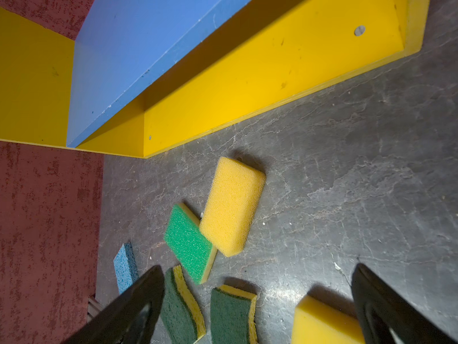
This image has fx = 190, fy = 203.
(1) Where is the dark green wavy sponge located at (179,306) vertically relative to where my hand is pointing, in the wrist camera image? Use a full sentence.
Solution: To line the gripper up with the dark green wavy sponge located at (179,306) in its own frame, it must move 232 mm down.
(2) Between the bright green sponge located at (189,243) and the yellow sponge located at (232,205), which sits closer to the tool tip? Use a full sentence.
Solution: Considering the bright green sponge located at (189,243) and the yellow sponge located at (232,205), the one nearest the gripper tips turns out to be the yellow sponge.
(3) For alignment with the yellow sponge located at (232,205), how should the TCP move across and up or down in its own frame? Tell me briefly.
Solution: You'd move 31 mm left and 66 mm down.
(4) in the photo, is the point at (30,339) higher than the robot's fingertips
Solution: No.
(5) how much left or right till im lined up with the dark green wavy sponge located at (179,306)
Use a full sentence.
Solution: In the left-right direction, the dark green wavy sponge located at (179,306) is displaced from the claw by 121 mm left.
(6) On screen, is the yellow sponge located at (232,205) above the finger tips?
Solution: Yes.
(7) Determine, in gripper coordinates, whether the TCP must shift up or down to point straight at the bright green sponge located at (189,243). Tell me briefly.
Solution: It's down in the gripper's frame.
